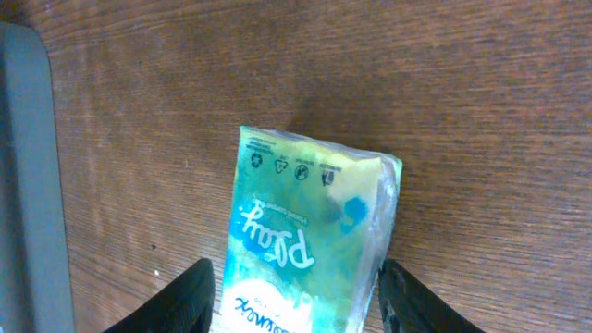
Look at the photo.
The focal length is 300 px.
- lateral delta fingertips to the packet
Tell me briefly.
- It comes to 0.006 metres right.
